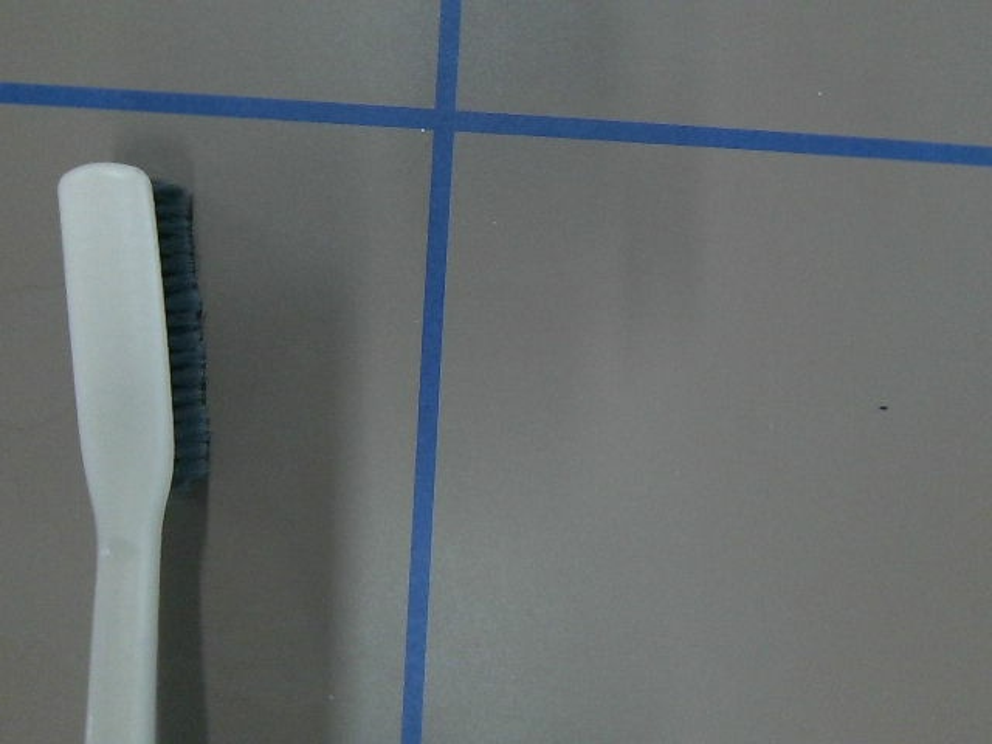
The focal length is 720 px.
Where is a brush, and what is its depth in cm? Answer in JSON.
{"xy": [132, 293], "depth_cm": 30.0}
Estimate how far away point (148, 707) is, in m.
0.280
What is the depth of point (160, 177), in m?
0.347
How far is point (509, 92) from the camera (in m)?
0.353
